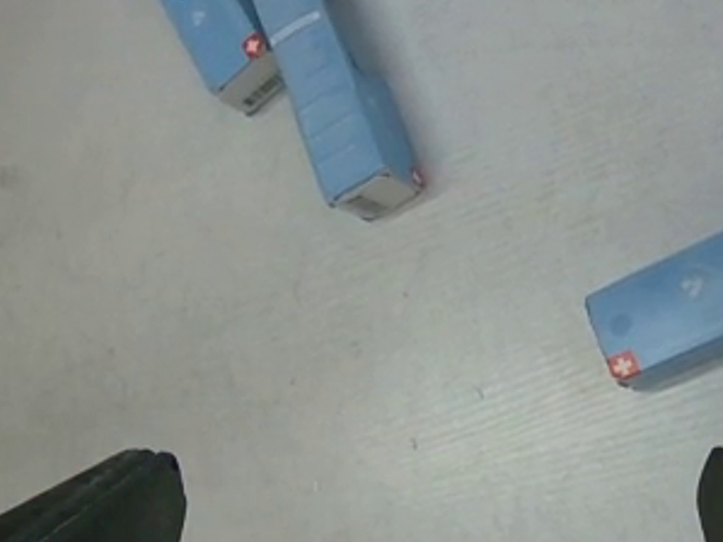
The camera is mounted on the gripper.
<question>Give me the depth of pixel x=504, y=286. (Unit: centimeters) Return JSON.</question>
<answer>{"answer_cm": 41.5}</answer>
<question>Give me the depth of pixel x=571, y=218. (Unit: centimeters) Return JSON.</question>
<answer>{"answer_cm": 40.5}</answer>
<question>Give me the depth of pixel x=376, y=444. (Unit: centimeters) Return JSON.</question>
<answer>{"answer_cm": 43.1}</answer>
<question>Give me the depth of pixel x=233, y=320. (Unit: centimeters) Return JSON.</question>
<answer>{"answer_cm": 48.2}</answer>
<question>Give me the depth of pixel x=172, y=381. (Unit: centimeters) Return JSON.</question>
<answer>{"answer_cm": 49.3}</answer>
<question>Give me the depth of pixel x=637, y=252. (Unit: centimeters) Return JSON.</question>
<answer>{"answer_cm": 38.9}</answer>
